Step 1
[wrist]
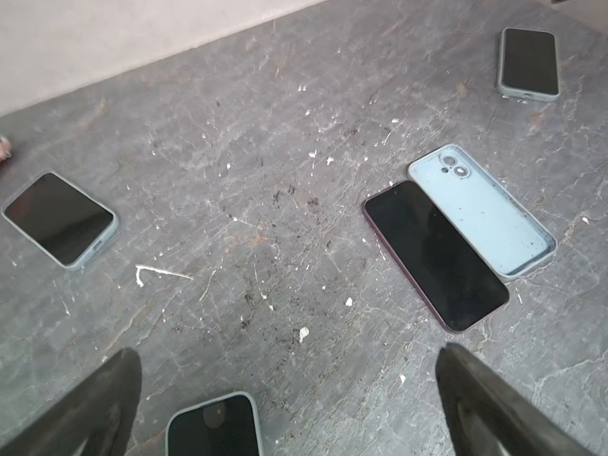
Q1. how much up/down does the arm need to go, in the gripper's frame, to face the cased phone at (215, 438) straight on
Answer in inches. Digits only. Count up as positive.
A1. -7.1

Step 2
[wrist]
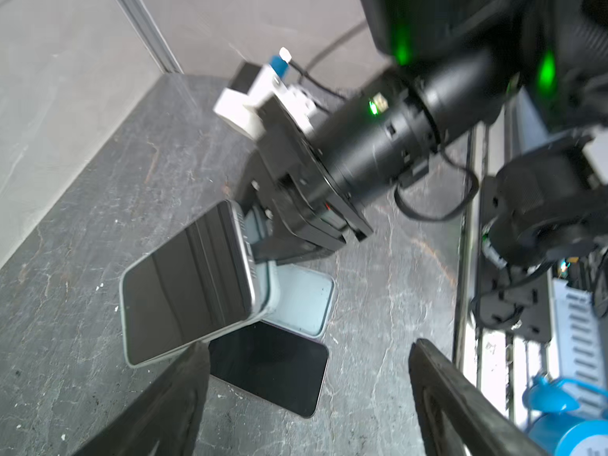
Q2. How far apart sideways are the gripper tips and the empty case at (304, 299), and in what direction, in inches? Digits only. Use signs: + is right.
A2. -0.1

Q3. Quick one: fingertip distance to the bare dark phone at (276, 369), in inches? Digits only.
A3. 9.9

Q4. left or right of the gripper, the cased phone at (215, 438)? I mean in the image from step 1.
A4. left

